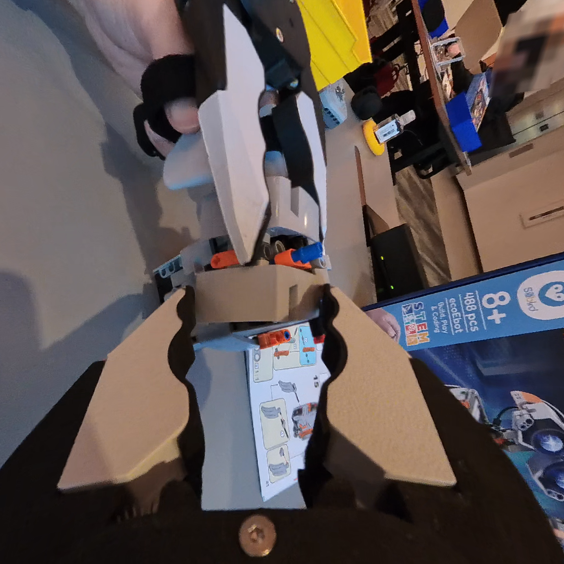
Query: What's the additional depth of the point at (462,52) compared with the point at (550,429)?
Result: 75.6 inches.
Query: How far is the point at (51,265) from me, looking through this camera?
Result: 6.5 inches.
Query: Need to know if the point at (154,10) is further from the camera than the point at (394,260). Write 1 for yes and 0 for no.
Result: 0
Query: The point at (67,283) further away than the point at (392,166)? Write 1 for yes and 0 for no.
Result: 0
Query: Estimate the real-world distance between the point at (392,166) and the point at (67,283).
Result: 101.5 inches.
